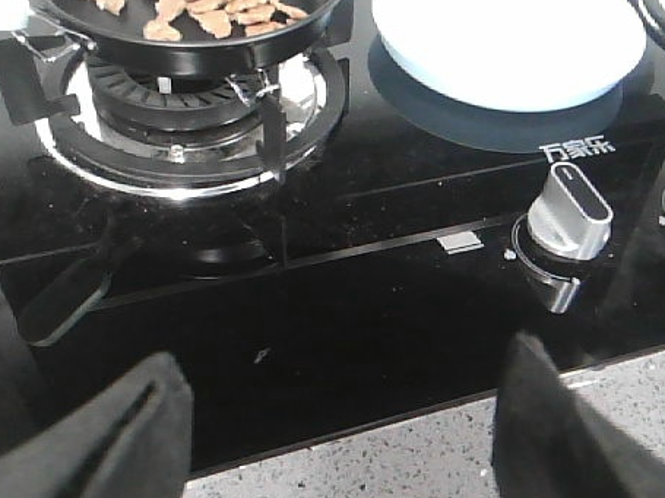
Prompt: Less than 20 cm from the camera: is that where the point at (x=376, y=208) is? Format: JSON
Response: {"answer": false}

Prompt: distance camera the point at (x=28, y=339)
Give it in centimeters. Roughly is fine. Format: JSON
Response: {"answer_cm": 33}

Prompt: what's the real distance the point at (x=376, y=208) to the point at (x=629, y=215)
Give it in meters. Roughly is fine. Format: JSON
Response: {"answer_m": 0.14}

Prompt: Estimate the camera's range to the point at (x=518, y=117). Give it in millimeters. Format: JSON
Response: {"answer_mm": 448}

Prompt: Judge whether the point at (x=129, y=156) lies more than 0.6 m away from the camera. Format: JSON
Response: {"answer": false}

